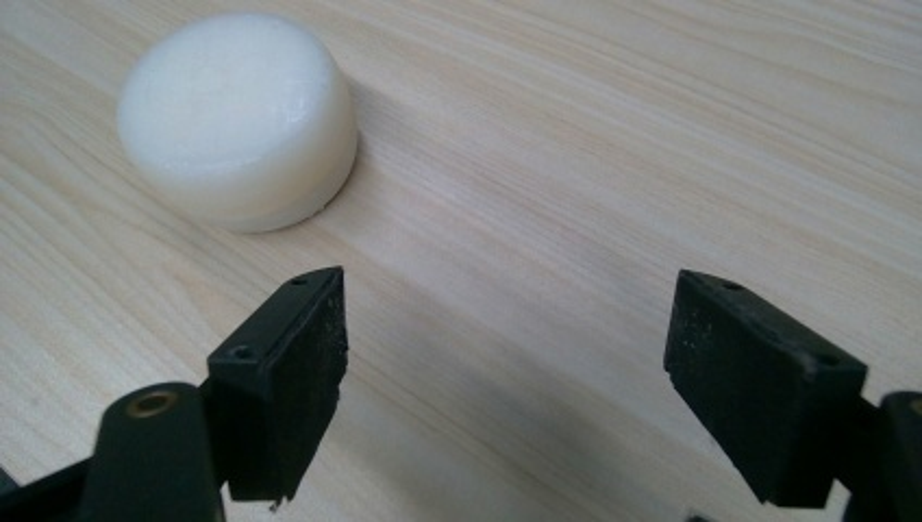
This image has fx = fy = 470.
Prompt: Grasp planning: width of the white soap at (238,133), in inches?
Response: Around 2.5 in.

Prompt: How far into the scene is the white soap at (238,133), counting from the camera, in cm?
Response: Around 12.9 cm.

